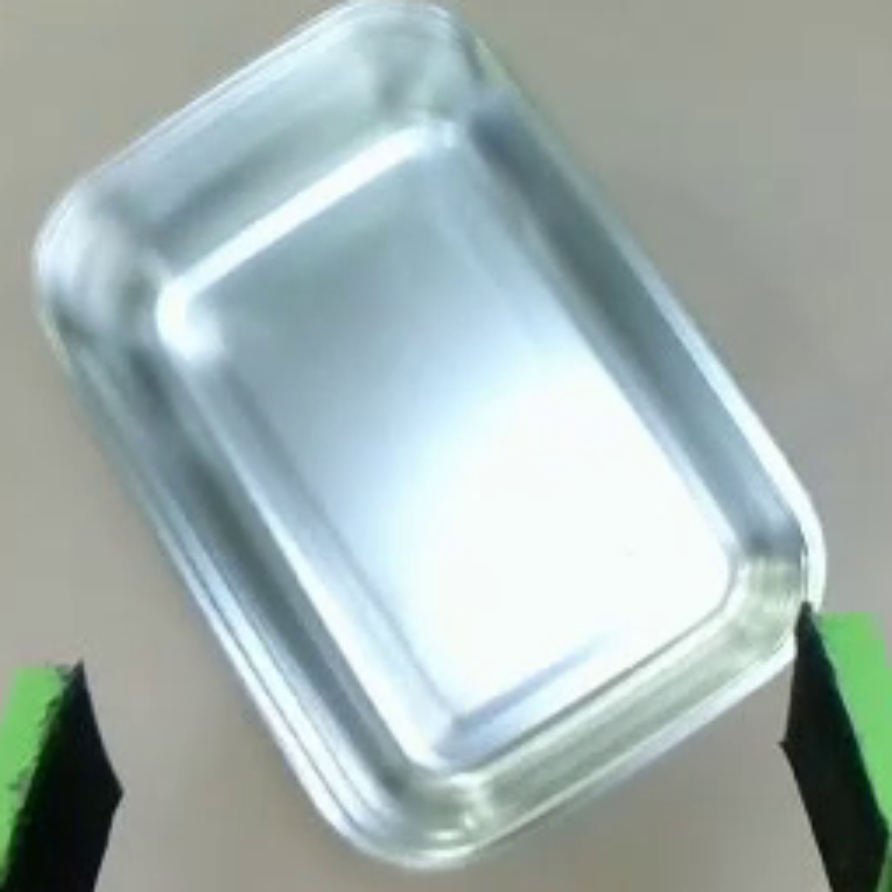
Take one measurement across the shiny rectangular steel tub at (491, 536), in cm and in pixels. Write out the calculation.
Physical size ≈ 12.9 cm
Opposite edges: (190, 584), (656, 274)
Size in the image = √((656 − 190)² + (584 − 274)²) = 560 px
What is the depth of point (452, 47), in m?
0.305
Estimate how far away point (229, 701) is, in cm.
32.8
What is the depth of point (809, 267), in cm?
33.3
